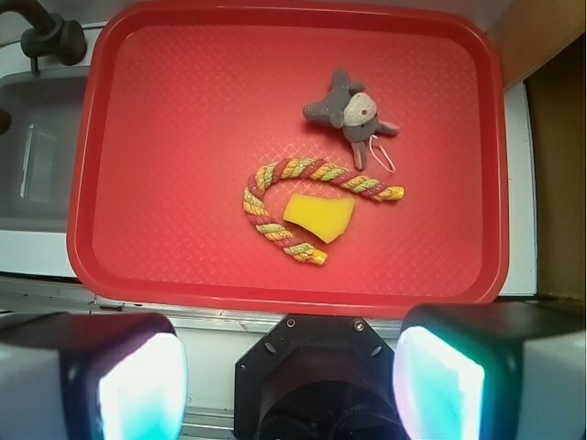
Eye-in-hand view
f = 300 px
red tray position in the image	(182, 137)
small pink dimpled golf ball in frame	no
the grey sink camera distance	32 centimeters
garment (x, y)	garment not found
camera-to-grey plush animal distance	27 centimeters
